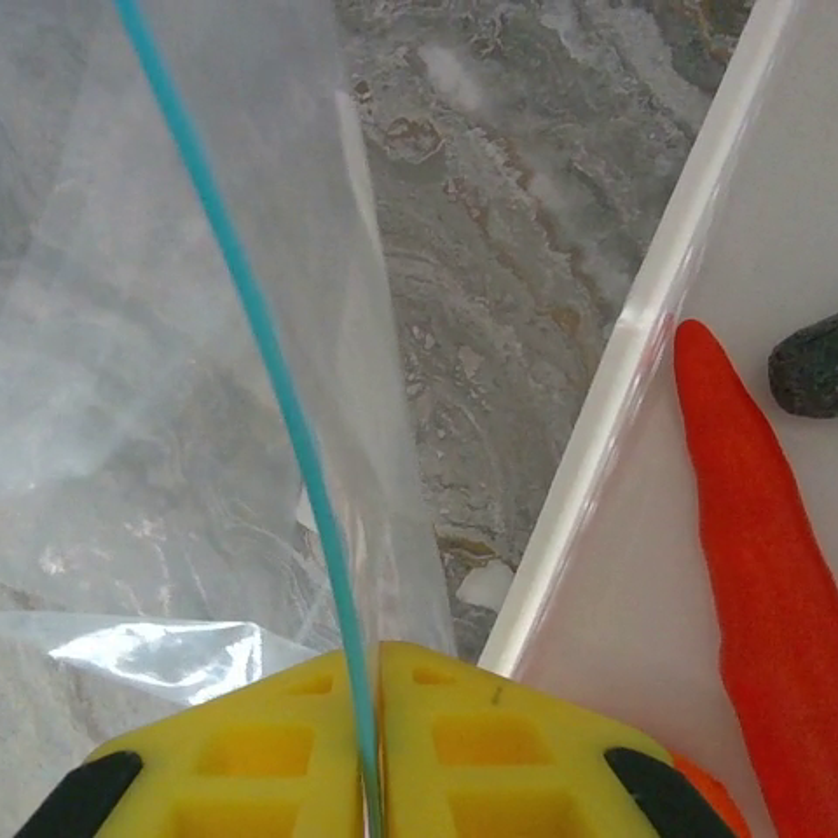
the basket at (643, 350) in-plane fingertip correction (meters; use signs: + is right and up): (0.05, 0.03)
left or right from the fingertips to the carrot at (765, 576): right
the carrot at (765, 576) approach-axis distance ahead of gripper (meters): 0.07
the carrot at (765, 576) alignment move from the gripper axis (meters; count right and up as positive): (0.10, -0.04)
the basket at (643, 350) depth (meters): 0.14
